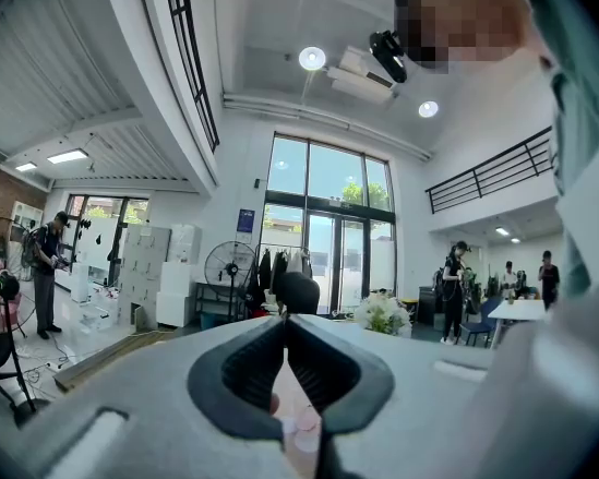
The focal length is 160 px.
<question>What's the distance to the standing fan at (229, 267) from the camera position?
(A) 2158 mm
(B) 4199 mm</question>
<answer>(A)</answer>
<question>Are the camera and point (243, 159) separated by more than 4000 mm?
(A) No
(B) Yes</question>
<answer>(A)</answer>
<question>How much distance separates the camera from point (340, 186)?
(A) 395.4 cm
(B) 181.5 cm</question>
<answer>(A)</answer>
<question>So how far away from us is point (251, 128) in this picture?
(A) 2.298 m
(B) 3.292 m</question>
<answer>(B)</answer>
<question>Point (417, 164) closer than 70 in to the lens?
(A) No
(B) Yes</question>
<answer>(A)</answer>
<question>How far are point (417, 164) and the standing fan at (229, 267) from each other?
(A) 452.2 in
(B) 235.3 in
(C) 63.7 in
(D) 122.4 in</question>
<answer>(B)</answer>
